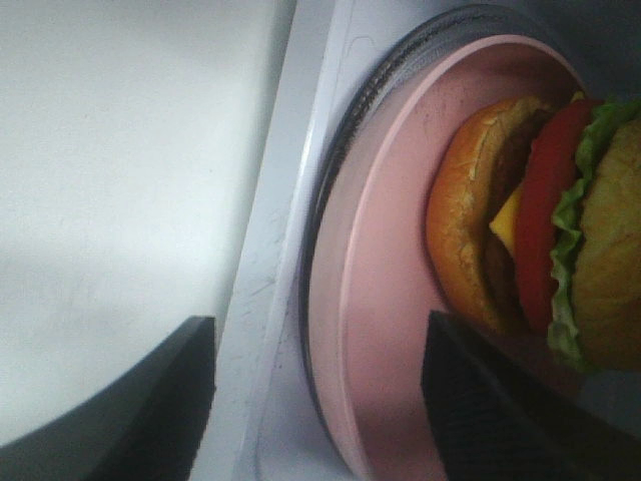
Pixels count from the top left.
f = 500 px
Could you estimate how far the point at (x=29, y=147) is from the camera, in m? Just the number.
0.168
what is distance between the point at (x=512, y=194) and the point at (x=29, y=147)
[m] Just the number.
0.167
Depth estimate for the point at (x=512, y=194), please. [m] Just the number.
0.181
